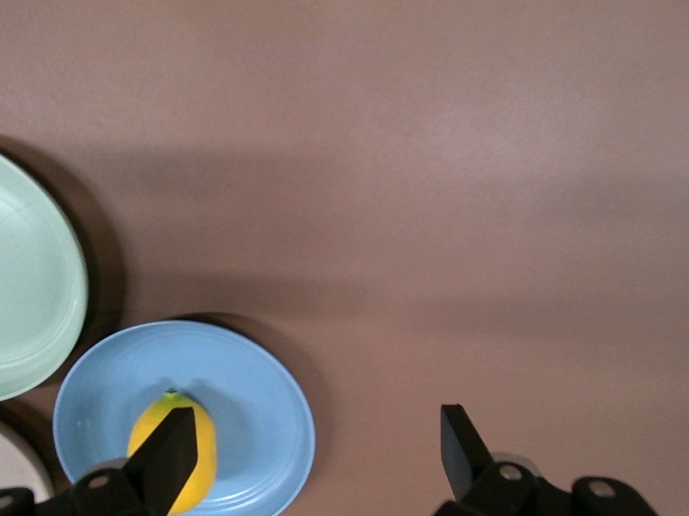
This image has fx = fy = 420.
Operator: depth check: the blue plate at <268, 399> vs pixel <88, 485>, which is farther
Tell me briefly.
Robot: Probably the blue plate at <268, 399>.
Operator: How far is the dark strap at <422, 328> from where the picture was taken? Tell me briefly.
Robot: I can't answer that: there isn't a dark strap in the photo.
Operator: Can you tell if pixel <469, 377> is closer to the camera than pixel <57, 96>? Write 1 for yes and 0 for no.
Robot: 0
